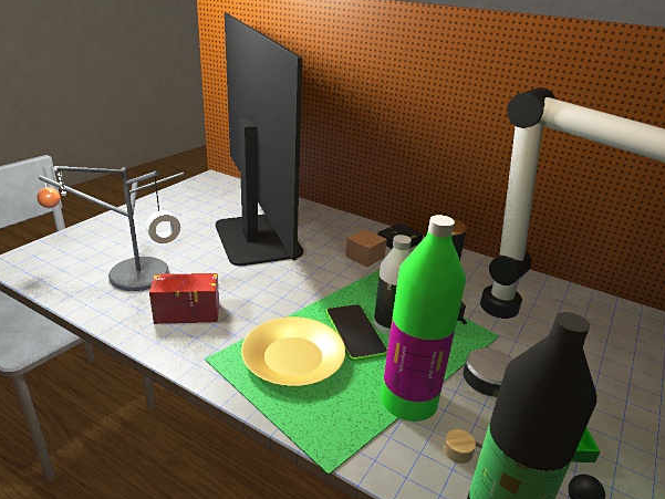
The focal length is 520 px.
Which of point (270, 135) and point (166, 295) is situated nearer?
point (166, 295)

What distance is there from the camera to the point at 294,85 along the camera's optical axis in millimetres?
807

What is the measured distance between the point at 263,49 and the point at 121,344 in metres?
0.58

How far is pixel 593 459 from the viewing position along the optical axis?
0.73 m

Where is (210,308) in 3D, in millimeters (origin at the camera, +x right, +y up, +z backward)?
(-219, -106, -935)

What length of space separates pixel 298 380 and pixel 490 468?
33.6 centimetres

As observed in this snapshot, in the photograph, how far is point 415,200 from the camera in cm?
127.1

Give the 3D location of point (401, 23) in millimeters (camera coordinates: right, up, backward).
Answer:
(146, 481, -1119)

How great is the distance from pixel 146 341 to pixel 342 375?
344 millimetres

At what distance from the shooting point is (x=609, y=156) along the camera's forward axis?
39.86 inches

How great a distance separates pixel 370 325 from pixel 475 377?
21.1 cm

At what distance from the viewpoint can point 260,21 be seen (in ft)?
4.26

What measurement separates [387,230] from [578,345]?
2.582ft

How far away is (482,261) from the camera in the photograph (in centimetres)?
120.5

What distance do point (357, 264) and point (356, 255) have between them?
2.2 cm

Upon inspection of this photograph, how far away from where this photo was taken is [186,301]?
0.92 meters

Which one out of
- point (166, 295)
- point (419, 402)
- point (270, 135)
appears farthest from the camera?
point (270, 135)

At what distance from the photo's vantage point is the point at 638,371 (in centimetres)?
90.7

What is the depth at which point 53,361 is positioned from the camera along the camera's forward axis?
205.0cm

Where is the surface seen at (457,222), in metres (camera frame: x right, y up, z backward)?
(0.268, 0.057, -1.122)

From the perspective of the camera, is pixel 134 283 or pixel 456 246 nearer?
pixel 134 283

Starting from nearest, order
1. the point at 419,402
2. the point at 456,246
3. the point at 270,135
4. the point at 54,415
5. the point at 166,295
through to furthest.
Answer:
the point at 419,402 → the point at 166,295 → the point at 270,135 → the point at 456,246 → the point at 54,415

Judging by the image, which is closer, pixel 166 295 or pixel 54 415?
pixel 166 295
